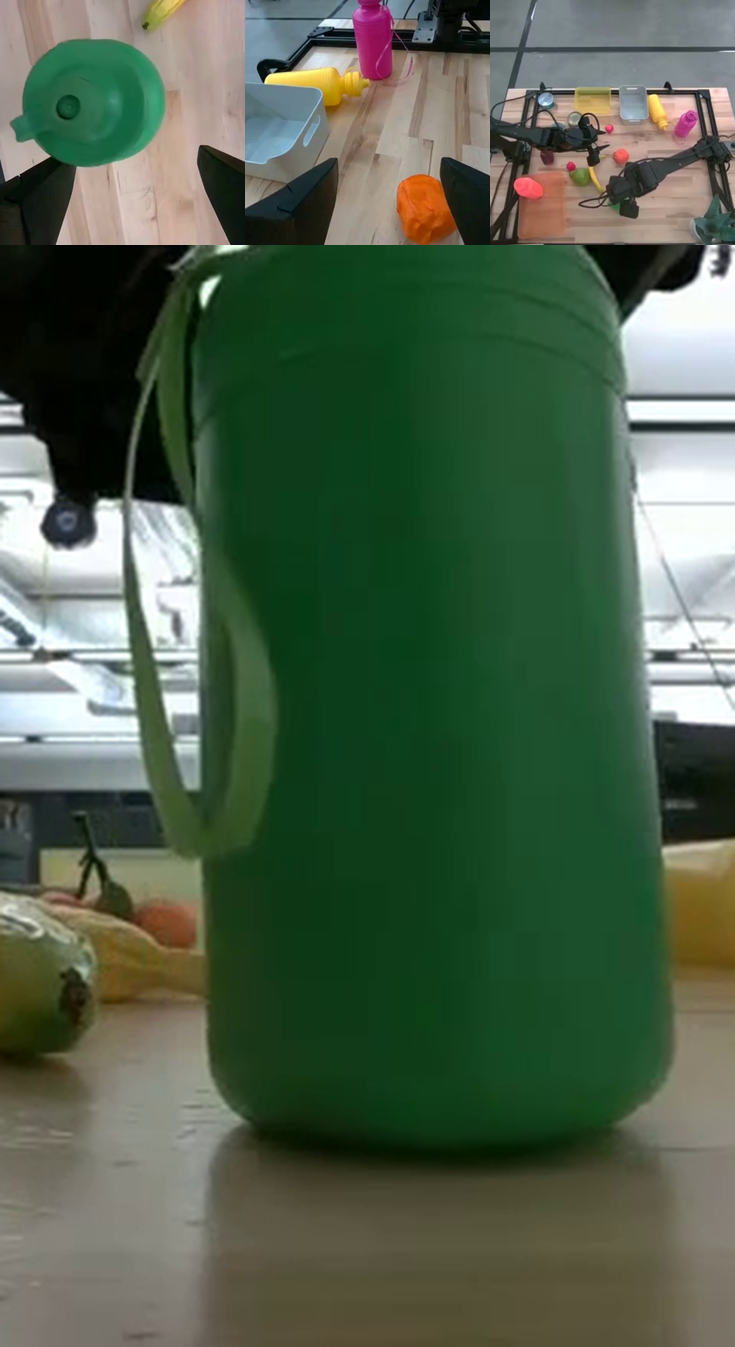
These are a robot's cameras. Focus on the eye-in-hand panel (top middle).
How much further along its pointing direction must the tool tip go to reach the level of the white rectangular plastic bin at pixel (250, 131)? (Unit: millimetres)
290 millimetres
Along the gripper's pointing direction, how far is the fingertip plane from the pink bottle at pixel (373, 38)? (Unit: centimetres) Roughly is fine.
35 centimetres
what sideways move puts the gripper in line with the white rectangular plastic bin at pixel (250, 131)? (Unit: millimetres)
233 millimetres left
